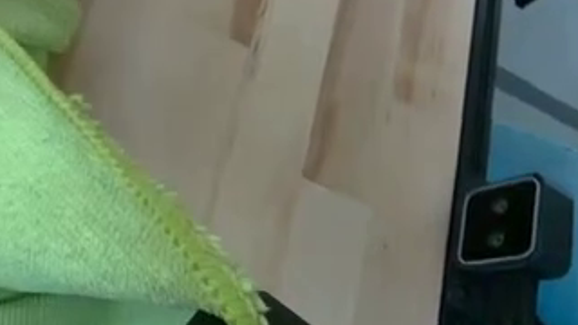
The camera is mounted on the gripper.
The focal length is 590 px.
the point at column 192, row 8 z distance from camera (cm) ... 29.5
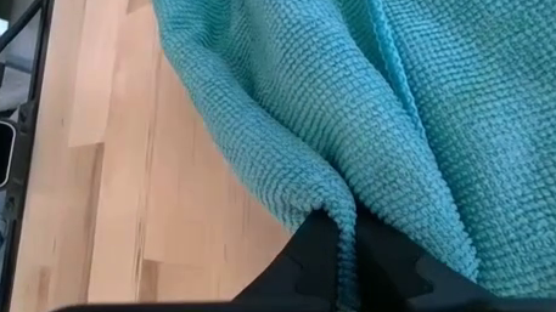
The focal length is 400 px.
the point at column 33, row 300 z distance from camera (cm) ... 18.5
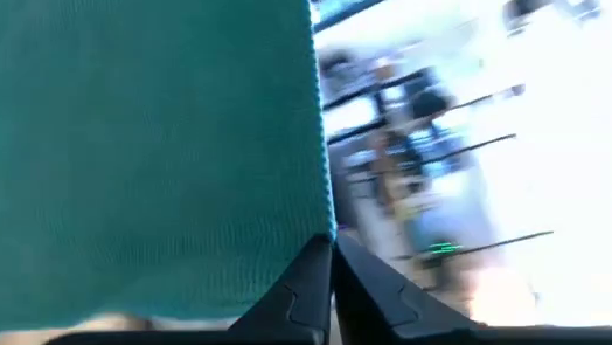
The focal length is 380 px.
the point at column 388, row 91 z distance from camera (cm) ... 329.0
